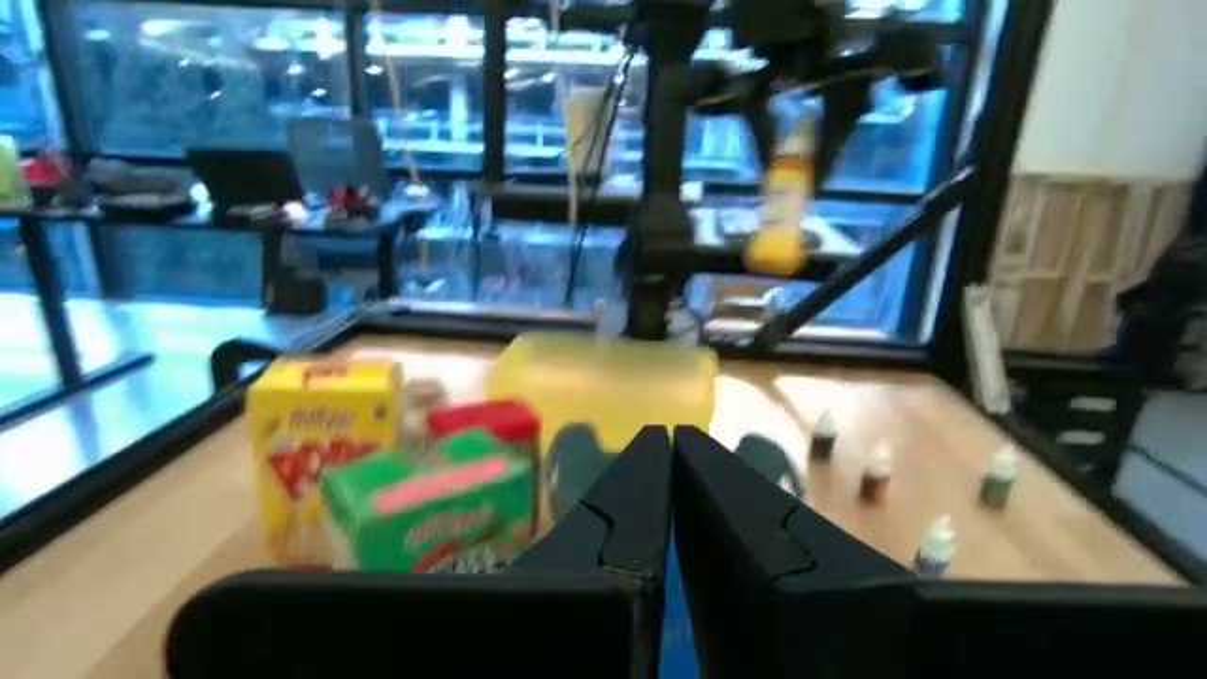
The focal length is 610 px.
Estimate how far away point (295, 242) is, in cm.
288.9
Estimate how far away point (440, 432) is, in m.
0.36
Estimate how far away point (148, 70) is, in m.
3.29
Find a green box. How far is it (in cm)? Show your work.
Pixel: (421, 517)
Edge pixels: (323, 500), (532, 500)
Span in pixels = 532 - 323 = 209 px
Physical span ≈ 8.0 cm
Depth = focal length · physical span / span in pixels = 610 · 8.0 / 209 = 23.3 cm
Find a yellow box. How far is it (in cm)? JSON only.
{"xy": [321, 398], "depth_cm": 31.6}
